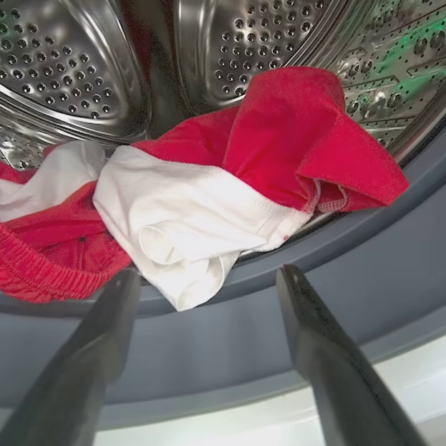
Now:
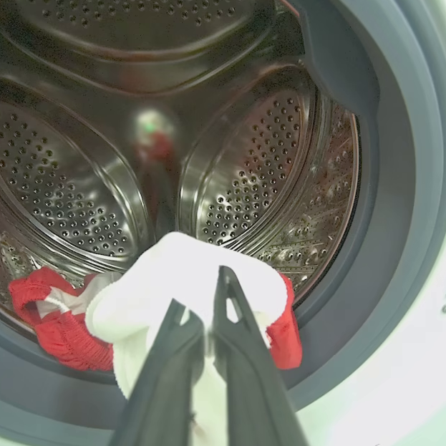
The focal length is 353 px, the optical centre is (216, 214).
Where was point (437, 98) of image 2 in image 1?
out of view
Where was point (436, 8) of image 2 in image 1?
out of view
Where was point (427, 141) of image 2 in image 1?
out of view
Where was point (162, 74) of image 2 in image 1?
out of view
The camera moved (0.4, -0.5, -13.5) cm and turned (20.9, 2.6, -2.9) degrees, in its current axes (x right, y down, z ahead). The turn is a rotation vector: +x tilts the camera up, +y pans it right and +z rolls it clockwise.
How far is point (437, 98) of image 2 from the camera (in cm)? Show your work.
In image 1: out of view, so can't triangulate
Depth ≈ 16.1 cm
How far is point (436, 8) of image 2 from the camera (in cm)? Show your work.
In image 1: out of view, so can't triangulate
Depth ≈ 14.1 cm
